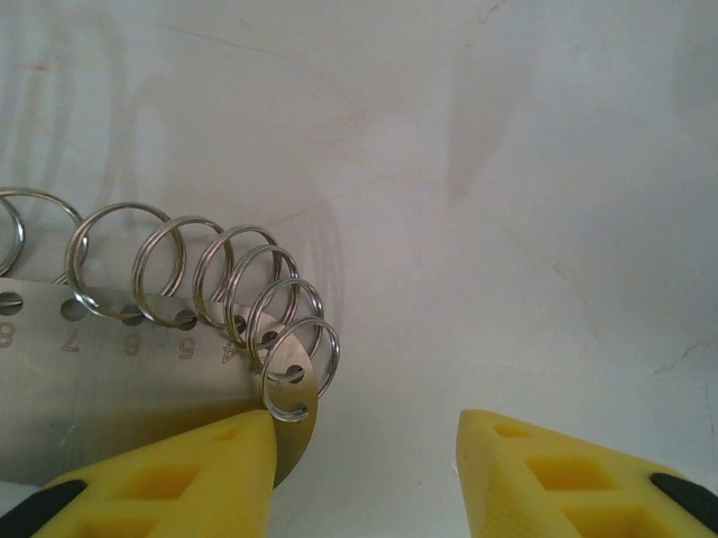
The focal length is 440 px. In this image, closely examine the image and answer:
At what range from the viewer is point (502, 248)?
136 mm

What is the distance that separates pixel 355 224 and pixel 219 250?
0.035 metres

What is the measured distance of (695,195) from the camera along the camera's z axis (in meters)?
0.193

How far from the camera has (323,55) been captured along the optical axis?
11.6 centimetres

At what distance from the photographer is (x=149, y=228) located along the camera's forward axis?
0.092 meters

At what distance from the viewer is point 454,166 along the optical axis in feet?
0.432

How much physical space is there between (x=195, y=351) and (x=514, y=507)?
65 millimetres

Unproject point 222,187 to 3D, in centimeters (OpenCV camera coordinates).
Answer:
(-3.1, -1.8, 10.0)

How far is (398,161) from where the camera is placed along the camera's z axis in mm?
123

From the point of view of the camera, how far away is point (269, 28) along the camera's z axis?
0.361 ft

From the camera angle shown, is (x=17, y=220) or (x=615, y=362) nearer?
(x=17, y=220)

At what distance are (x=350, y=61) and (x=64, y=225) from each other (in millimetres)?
81

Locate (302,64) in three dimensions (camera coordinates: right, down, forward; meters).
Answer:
(-0.015, -0.052, 0.113)

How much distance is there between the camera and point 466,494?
89 millimetres

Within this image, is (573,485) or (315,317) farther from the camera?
(315,317)

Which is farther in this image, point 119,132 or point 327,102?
point 327,102

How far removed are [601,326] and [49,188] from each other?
0.164m

